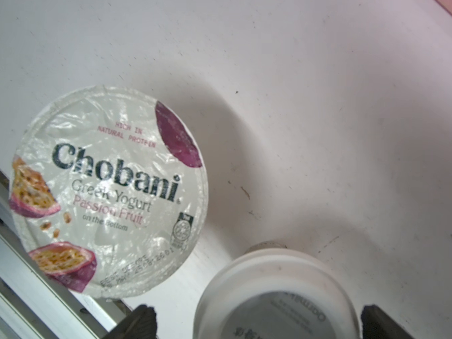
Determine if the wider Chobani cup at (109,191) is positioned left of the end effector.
Yep.
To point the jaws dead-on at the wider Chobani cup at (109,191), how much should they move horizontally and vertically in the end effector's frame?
Go 6.9 cm to the left and 3.9 cm up.
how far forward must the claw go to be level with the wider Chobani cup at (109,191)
I'd say 3.4 cm.
